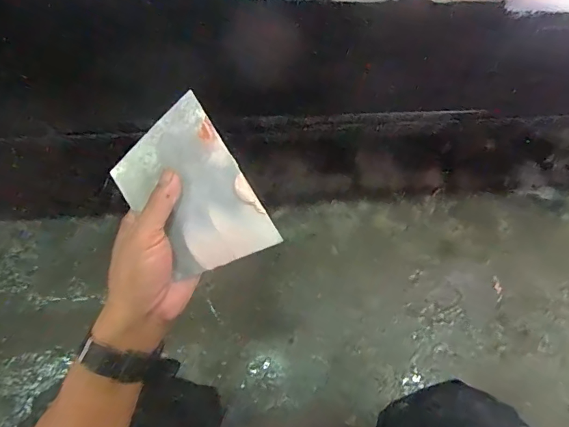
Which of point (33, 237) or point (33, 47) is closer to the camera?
point (33, 47)

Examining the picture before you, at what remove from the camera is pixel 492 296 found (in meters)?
0.843

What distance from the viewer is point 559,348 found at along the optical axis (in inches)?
30.72

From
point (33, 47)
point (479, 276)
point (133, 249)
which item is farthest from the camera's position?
point (479, 276)

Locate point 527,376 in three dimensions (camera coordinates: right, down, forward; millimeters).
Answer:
(476, 319, 788)

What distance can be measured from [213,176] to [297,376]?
569 millimetres

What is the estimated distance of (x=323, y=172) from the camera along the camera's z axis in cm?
94.3

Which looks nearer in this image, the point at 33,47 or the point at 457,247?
the point at 33,47

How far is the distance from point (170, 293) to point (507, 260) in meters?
0.770

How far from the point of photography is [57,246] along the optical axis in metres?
0.940

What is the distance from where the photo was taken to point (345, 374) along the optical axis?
79.2cm

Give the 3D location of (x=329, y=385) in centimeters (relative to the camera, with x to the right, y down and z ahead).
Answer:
(8.7, 33.2, 78.8)

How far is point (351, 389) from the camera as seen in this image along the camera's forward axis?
0.781m

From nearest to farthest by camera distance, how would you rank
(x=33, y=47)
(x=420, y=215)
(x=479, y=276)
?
1. (x=33, y=47)
2. (x=479, y=276)
3. (x=420, y=215)

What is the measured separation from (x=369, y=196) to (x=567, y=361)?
51.0 centimetres

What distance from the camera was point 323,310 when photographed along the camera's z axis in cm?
84.2

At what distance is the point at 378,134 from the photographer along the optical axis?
938 mm

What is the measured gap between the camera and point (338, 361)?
0.801m

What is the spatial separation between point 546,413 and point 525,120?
63.0 centimetres

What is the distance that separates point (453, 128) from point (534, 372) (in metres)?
0.544

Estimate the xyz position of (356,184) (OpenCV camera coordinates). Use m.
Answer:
(0.171, -0.069, 0.964)

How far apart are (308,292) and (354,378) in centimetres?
18.8
